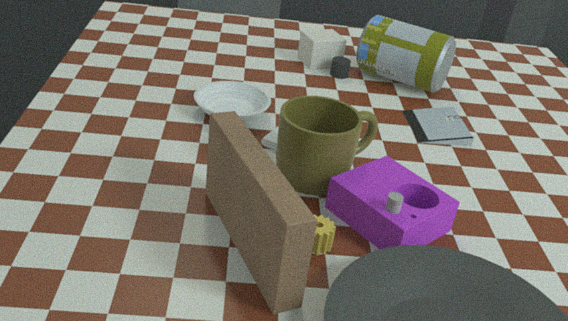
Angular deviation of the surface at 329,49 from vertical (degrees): 0
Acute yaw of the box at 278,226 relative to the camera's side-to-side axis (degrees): 66
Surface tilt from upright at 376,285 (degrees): 61
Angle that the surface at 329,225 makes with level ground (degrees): 3
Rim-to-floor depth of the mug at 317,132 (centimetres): 6
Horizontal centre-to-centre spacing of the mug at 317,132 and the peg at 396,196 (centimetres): 11
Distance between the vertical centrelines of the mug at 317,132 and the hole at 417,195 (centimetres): 11
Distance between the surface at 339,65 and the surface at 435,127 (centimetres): 16
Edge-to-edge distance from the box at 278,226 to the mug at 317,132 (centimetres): 5
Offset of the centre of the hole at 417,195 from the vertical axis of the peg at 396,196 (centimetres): 3
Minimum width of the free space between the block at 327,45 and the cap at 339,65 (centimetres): 1
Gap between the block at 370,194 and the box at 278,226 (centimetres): 7
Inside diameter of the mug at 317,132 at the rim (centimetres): 7
